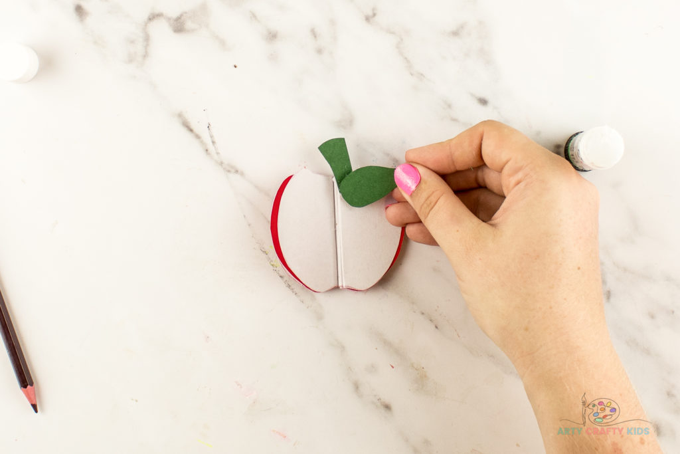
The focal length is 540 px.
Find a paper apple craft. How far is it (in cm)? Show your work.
Position in the image: (335, 224)
Edges: (335, 286), (337, 139)
Apparent size = √((337 − 335)² + (286 − 139)²) = 147 px
True size ≈ 9.3 cm
Depth = focal length × true size / apparent size = 540 × 9.3 / 147 = 34.2 cm
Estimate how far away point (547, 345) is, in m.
0.286
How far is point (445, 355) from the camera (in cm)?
35.2
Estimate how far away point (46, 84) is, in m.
0.359
